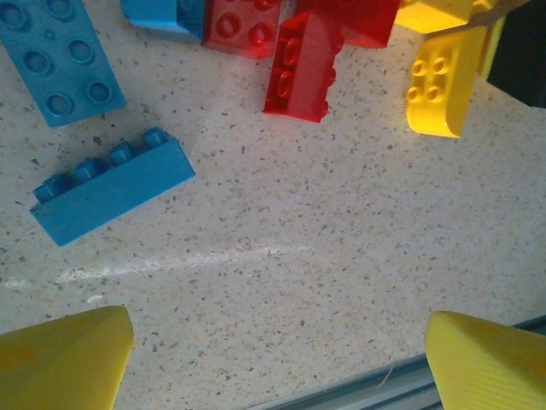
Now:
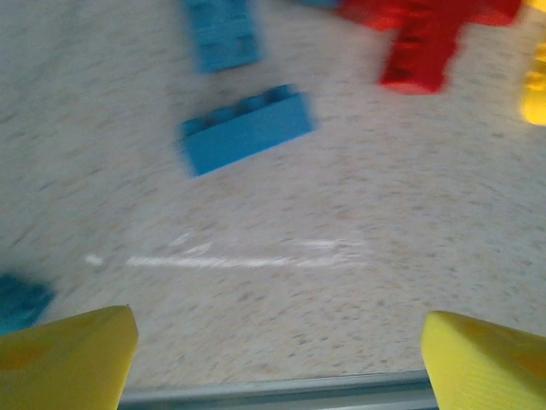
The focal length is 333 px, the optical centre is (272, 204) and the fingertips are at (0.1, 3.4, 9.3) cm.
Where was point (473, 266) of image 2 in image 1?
[385, 270]
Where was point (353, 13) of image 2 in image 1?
[221, 45]
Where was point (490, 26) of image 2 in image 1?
[362, 47]
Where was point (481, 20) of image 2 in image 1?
[352, 42]
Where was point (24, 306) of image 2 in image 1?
out of view
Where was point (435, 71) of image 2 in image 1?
[316, 95]
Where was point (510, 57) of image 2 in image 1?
[387, 73]
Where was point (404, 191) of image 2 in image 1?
[307, 213]
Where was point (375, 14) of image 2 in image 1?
[248, 43]
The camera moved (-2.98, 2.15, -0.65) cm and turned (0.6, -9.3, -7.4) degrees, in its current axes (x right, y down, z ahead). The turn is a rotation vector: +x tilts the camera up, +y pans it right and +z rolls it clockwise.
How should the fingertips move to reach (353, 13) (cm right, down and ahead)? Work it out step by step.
Same point in image 1: (221, 45)
Lens distortion: small
Corrected for the turn = (221, 45) rotated by (-0.6, 9.3, 7.4) degrees = (296, 49)
Disparity in x = 296 - 353 = -57 px
Pixels from centre = 296 - 272 = 24 px
Depth = (focal length × move right - pixels from centre × move ahead) / disparity = (333 × (-2.98) - 24 × (-0.65)) / (-57) = (-992.34 - (-15.6)) / (-57) = -976.74 / (-57) = 17.1 cm
Right of the camera = (x - centre x) × depth / focal length = (353 - 272) × 17.1 / 333 = 4.2 cm
Down from the camera = (y - centre y) × depth / focal length = (13 - 204) × 17.1 / 333 = -9.8 cm
From the fingertips = (right, down, depth) - fingertips = (4.2, -9.8, 17.1) - (0.1, 3.4, 9.3) = (4.1, -13.2, 7.8) cm
Is that point where the fingertips would close? no
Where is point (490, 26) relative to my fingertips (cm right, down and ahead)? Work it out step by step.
Same point in image 1: (362, 47)
Lens distortion: small
Corrected for the turn = (362, 47) rotated by (-0.6, 9.3, 7.4) degrees = (444, 58)
Disparity in x = 444 - 490 = -46 px
Pixels from centre = 444 - 272 = 172 px
Depth = (focal length × move right - pixels from centre × move ahead) / disparity = (333 × (-2.98) - 172 × (-0.65)) / (-46) = (-992.34 - (-111.8)) / (-46) = -880.54 / (-46) = 19.1 cm
Right of the camera ≈ 12.6 cm
Down from the camera ≈ -10.4 cm
From the fingertips = (right, down, depth) - fingertips = (12.6, -10.4, 19.1) - (0.1, 3.4, 9.3) = (12.5, -13.8, 9.8) cm
Is that point where the fingertips would close? no
